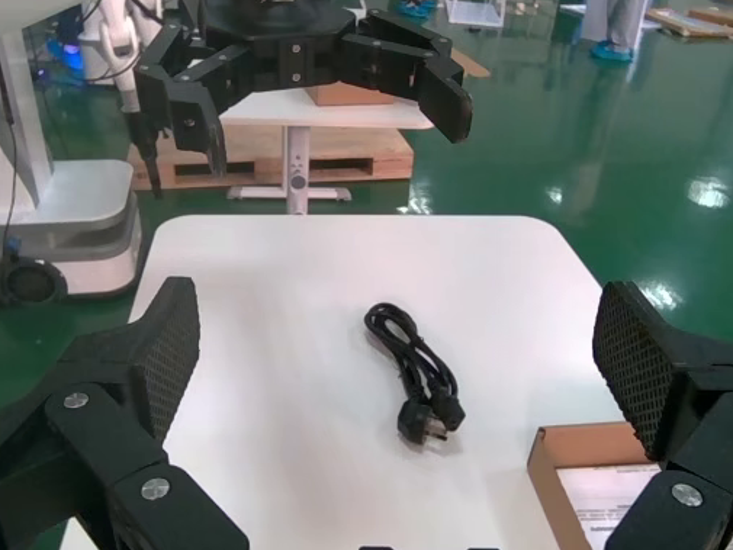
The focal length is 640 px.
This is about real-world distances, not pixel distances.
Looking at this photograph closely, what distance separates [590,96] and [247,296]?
359.9 cm

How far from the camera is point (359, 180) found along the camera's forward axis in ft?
9.623

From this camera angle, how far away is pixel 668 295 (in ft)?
7.398

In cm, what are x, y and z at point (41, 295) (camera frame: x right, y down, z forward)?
(-95.7, 5.9, 185.0)

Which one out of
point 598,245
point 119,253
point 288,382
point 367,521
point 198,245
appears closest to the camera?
point 367,521

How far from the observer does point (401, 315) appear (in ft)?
2.302

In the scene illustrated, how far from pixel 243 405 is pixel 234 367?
55mm

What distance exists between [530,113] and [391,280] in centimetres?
309.9

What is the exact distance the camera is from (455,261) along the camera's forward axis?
82.3cm

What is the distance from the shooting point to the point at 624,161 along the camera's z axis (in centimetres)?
311.8

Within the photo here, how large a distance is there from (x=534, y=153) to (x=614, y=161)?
387mm

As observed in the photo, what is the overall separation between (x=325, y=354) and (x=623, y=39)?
15.070ft

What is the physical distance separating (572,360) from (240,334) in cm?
36.2

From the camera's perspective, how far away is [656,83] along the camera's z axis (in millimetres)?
4033

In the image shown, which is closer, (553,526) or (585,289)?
(553,526)

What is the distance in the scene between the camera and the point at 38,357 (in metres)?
1.792

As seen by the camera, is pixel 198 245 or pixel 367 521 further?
pixel 198 245

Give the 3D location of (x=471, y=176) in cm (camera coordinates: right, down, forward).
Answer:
(49.2, -46.7, 298.7)

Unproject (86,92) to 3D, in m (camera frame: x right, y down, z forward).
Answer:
(-1.626, -1.062, 3.621)

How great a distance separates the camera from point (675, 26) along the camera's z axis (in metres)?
5.144

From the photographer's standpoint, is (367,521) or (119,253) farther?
(119,253)

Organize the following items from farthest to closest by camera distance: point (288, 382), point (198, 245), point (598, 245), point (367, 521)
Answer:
point (598, 245)
point (198, 245)
point (288, 382)
point (367, 521)

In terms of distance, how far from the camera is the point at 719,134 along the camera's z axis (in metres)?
3.415
